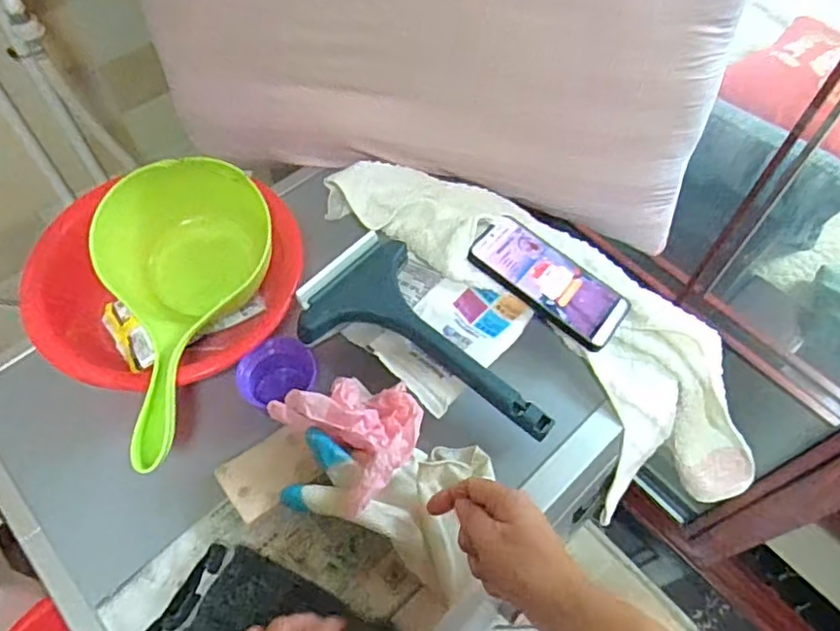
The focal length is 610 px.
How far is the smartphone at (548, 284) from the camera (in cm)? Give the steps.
Edge pixels: (481, 232), (615, 330)
Actual span parallel to the image plane ≈ 16.8 cm
Apparent span = √((615 − 481)² + (330 − 232)²) = 166 px
Distance = focal length × actual span ÷ apparent span = 610 × 16.8 ÷ 166 = 61.7 cm
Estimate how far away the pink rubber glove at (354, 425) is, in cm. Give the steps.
Edge pixels: (272, 400), (361, 511)
Actual span parallel to the image plane ≈ 12.0 cm
Apparent span = √((361 − 272)² + (511 − 400)²) = 142 px
Distance = focal length × actual span ÷ apparent span = 610 × 12.0 ÷ 142 = 51.5 cm
